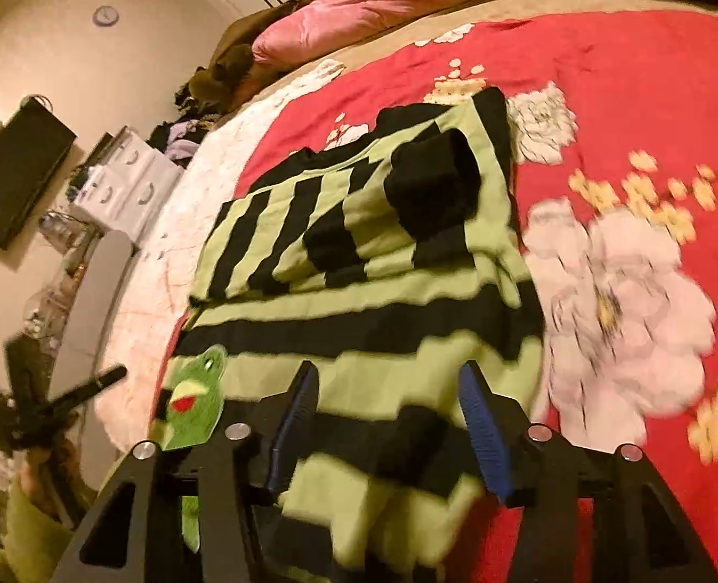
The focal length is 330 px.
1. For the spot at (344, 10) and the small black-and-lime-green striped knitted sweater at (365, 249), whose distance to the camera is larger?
spot at (344, 10)
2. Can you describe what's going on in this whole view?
A pair of black gripper jaws with blue pads reaches over a striped garment laid out on a bed with a red floral cover. Another dark gripper is visible at the left edge. Behind the bed are a white chest of drawers, a dark screen on the wall and some piled-up fabric.
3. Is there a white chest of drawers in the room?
Yes, a white set of drawers stands near the wall on the left.
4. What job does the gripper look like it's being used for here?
Folding a piece of clothing.
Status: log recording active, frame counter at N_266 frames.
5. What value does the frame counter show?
The frame counter shows N_266 frames.
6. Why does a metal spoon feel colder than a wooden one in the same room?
Metal conducts heat away from your hand faster than wood does, so it feels colder even at the same temperature.
